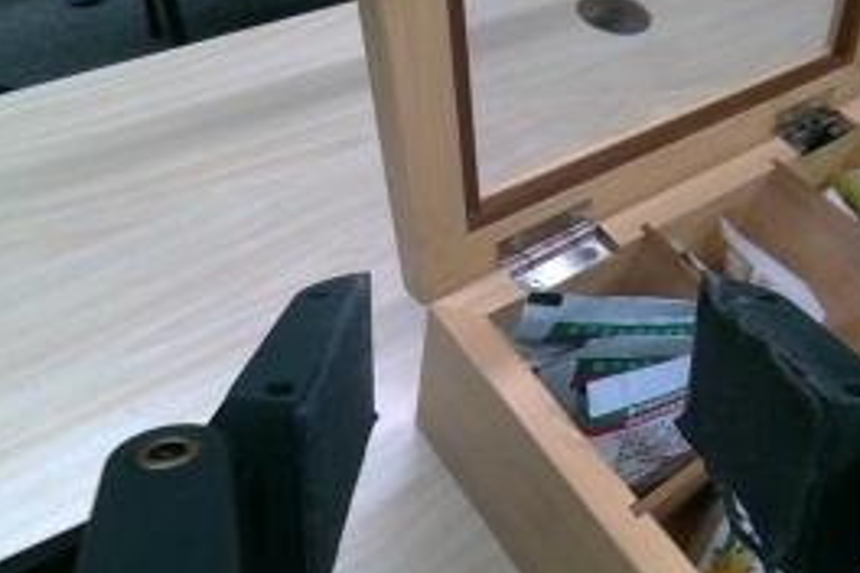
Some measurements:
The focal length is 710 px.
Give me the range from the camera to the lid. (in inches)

approx. 8.7 inches

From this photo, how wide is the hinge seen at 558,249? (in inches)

approx. 0.8 inches

